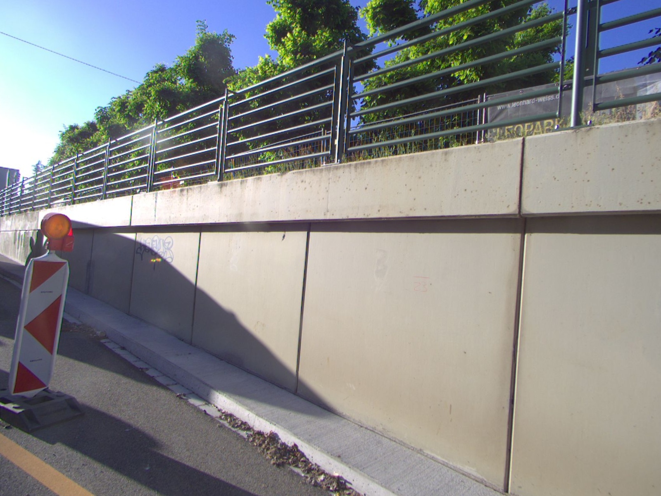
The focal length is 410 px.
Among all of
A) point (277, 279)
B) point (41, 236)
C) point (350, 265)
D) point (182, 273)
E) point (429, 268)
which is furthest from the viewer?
point (41, 236)

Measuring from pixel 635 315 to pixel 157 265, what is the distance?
5.77 metres

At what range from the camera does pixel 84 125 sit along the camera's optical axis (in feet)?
119

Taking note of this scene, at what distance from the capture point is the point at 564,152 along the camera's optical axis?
250 centimetres

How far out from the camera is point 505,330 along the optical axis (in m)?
2.73

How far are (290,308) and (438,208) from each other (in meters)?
1.84

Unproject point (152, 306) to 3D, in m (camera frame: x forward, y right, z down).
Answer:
(6.06, -2.66, 0.84)

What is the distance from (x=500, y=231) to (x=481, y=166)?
1.47ft

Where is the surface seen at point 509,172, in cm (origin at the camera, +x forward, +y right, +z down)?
(270, 118, -48)

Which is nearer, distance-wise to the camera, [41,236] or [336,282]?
[336,282]

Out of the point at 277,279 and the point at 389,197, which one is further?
the point at 277,279

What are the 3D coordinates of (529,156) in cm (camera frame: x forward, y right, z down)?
(261, 127, -56)

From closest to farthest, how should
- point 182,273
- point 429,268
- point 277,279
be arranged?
point 429,268 → point 277,279 → point 182,273

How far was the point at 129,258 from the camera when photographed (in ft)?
22.2

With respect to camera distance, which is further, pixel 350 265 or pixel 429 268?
pixel 350 265

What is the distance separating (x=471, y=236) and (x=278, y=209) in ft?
6.65

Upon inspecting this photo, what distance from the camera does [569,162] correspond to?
8.09 feet

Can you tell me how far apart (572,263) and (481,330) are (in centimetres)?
71

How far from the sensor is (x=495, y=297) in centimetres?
280

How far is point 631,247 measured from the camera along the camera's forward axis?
2.32 metres

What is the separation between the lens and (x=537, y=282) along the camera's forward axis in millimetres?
2634

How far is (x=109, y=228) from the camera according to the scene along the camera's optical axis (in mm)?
7323

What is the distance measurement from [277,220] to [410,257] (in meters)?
1.56
